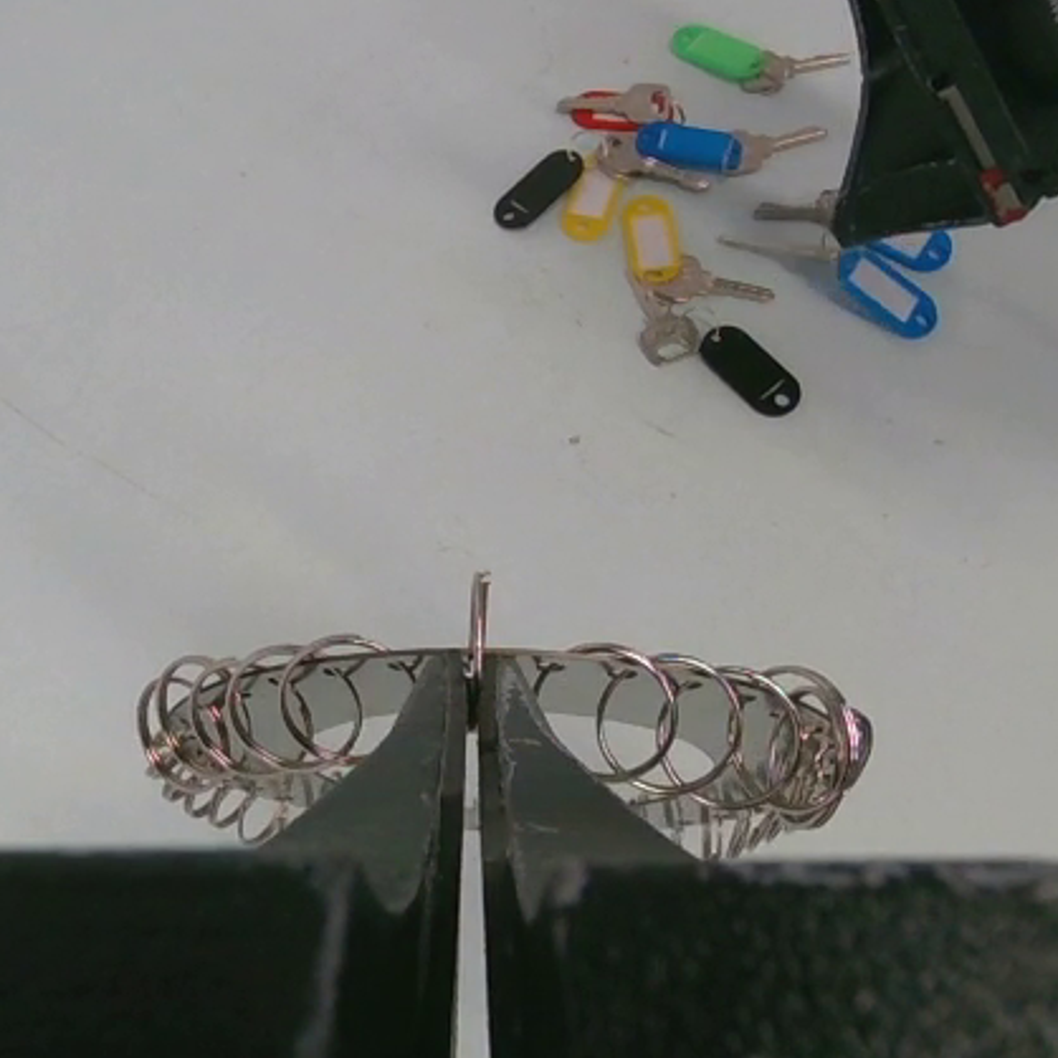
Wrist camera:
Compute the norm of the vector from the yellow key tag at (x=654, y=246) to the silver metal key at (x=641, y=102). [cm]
roughly 8.4 centimetres
